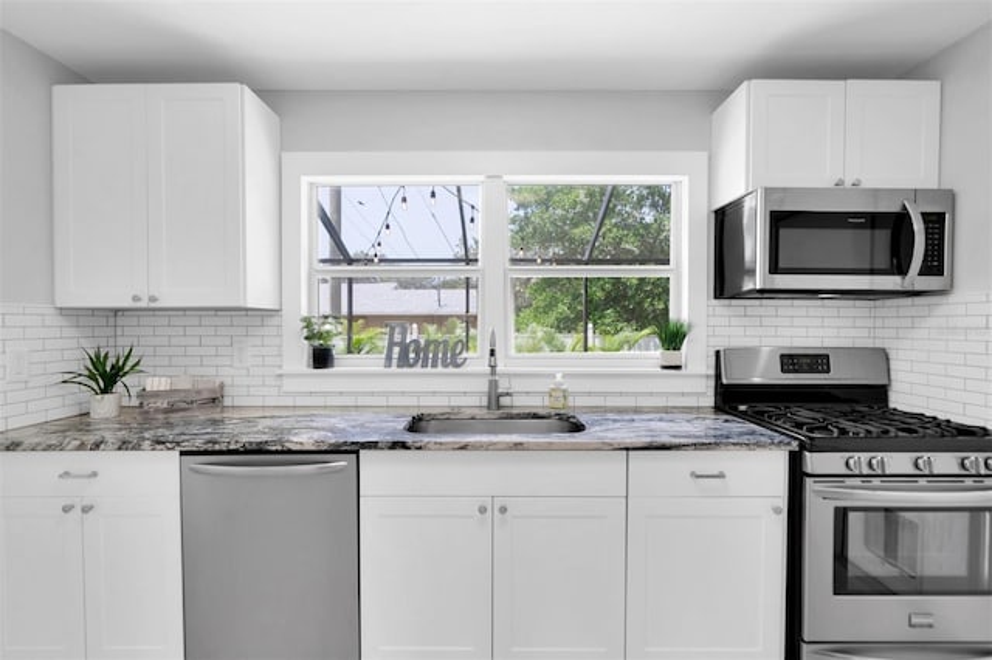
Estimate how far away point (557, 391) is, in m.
2.850
